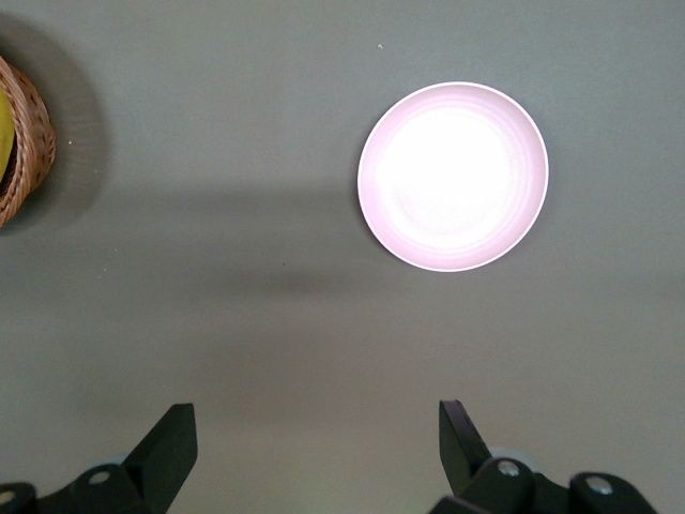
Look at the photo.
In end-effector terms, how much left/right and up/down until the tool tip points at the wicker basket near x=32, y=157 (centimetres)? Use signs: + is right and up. -30.9, 13.3
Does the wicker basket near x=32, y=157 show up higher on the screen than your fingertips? yes
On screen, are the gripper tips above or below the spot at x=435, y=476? above
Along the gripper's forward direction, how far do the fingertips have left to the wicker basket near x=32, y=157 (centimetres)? 28.0
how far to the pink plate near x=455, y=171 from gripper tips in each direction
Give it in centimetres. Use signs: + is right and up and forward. 13.2, 12.0, 29.6
